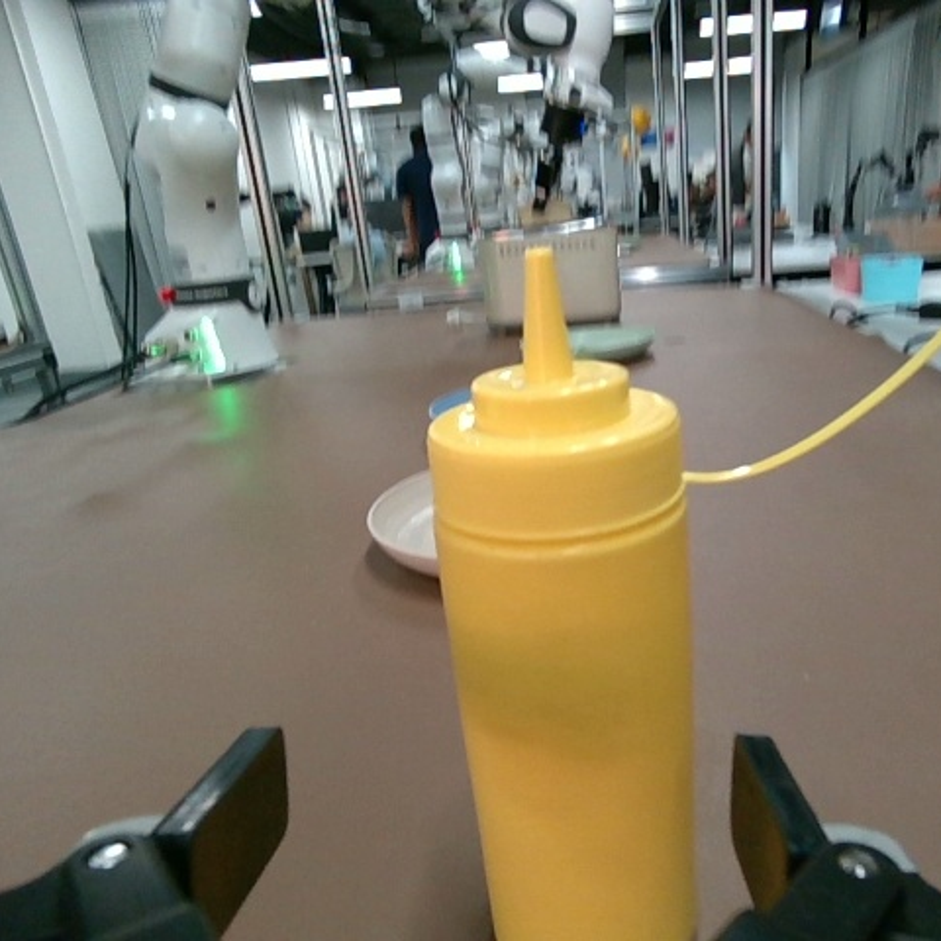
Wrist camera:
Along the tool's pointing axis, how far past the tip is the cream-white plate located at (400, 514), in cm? Approximately 37.4 cm
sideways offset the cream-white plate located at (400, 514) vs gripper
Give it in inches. Left 4.0 in
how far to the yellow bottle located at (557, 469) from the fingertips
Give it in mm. Approximately 62 mm
